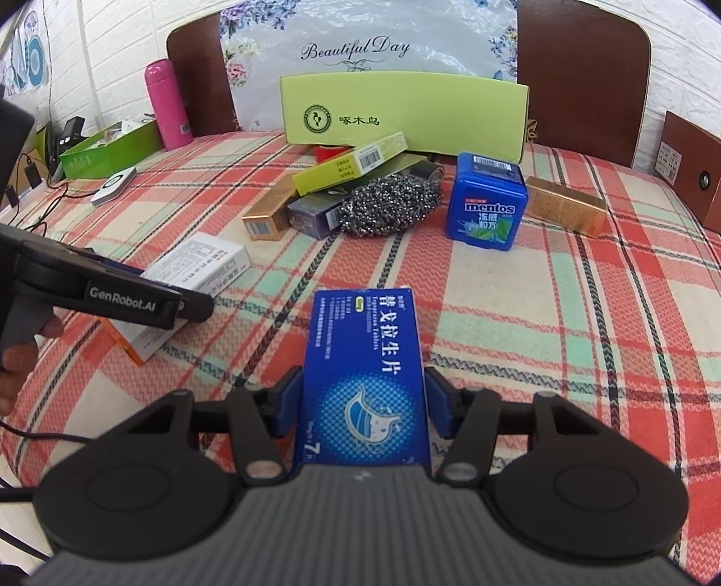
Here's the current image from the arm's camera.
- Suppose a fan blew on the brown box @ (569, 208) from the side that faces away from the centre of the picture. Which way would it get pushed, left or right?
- left
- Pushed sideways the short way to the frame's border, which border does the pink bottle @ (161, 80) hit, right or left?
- left
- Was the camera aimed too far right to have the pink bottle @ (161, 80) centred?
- yes
